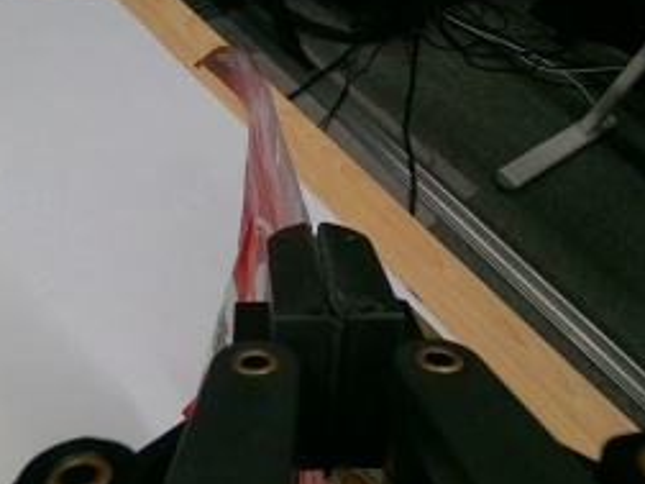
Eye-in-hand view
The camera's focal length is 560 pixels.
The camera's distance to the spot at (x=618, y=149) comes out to 5.6 ft.
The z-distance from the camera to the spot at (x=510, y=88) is 5.8 ft.
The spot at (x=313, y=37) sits 5.7 ft from the camera.
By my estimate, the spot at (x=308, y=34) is 5.7 ft from the camera.
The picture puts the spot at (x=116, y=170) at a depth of 1.5 ft.
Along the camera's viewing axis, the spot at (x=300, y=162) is 1.8 ft out.
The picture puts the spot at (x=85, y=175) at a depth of 1.5 ft.
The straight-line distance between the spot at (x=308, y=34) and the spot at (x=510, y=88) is 2.1 ft.
